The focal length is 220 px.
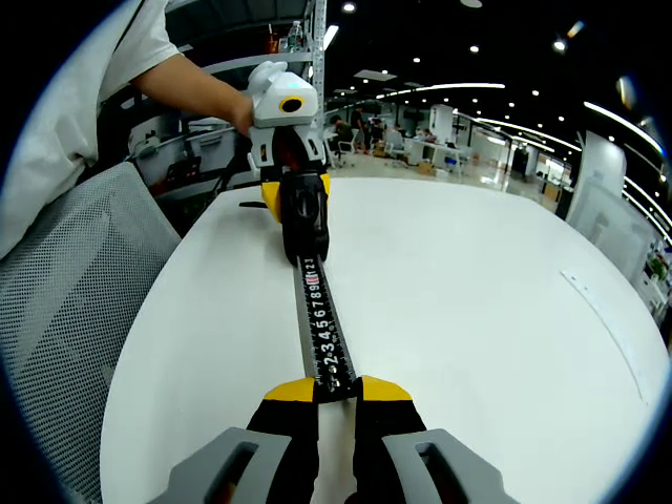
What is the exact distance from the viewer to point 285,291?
200mm

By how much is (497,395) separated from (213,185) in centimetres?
124.3

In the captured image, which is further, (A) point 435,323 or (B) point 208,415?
(A) point 435,323

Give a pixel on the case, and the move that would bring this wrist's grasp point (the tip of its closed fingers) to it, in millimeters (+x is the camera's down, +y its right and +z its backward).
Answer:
(305,219), offset (-107, -38, -86)

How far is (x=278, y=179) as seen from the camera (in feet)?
0.787

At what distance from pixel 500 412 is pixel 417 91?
647.2 cm

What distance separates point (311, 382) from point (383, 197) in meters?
0.396

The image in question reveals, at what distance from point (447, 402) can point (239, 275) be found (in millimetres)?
218

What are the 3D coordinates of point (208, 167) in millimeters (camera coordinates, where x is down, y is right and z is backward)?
(-557, -741, -1007)

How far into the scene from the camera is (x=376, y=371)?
5.27 inches

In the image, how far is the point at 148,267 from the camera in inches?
9.03

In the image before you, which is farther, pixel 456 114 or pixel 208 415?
pixel 456 114

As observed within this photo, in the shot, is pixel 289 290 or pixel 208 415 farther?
pixel 289 290

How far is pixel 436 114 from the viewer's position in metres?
4.060

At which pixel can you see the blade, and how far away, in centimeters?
(320, 331), 14.2 centimeters

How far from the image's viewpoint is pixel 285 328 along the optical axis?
0.164 m

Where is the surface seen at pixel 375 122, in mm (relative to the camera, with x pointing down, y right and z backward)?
(-3689, 914, -4796)

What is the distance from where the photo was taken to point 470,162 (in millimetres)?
4285

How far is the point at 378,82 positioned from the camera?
426.6 centimetres
